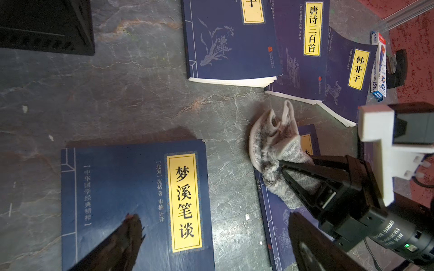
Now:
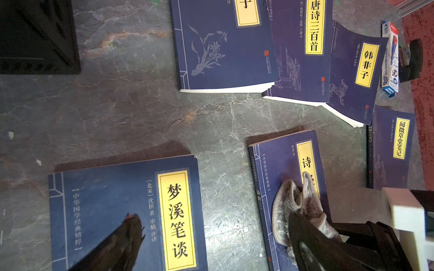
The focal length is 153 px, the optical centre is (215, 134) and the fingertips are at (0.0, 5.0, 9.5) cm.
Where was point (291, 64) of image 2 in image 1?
[290, 63]
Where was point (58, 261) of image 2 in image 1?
[67, 235]
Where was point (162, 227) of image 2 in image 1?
[170, 208]
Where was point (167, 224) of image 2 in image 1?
[174, 204]
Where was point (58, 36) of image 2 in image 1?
[80, 14]
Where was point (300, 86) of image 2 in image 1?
[299, 84]
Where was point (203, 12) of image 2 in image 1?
[212, 8]
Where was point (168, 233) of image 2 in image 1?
[175, 214]
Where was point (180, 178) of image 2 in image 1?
[188, 161]
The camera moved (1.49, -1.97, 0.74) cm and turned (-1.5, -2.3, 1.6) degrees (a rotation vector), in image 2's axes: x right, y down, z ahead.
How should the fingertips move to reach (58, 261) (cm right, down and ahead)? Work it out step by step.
Same point in image 1: (67, 235)
Lens distortion: small
With the camera's turn undone = (67, 235) rotated by (1.5, 2.3, -1.6) degrees = (83, 230)
Disparity in y = 230 - 261 = -31 px
Pixels from centre = 230 - 134 = 96 px
Depth = (focal length · move down - pixels from centre · move ahead) / disparity = (153 · (-1.97) - 96 · 0.74) / (-31) = (-301.41 - 71.04) / (-31) = -372.45 / (-31) = 12.0 cm
Right of the camera ≈ -12.4 cm
Down from the camera ≈ 9.4 cm
From the fingertips = (right, down, depth) - fingertips = (-12.4, 9.4, 12.0) - (0.0, 5.0, 9.5) = (-12.4, 4.4, 2.5) cm
Between the fingers? no
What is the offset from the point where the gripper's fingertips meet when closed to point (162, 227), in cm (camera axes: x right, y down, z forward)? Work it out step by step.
Same point in image 1: (170, 208)
Lens distortion: small
With the camera's turn undone = (170, 208) rotated by (1.5, 2.3, -1.6) degrees = (179, 203)
Disparity in y = 203 - 227 = -24 px
Pixels from centre = 203 - 134 = 69 px
Depth = (focal length · move down - pixels from centre · move ahead) / disparity = (153 · (-1.97) - 69 · 0.74) / (-24) = (-301.41 - 51.06) / (-24) = -352.47 / (-24) = 14.7 cm
Right of the camera ≈ -5.1 cm
Down from the camera ≈ 8.5 cm
From the fingertips = (right, down, depth) - fingertips = (-5.1, 8.5, 14.7) - (0.0, 5.0, 9.5) = (-5.1, 3.5, 5.2) cm
Between the fingers? no
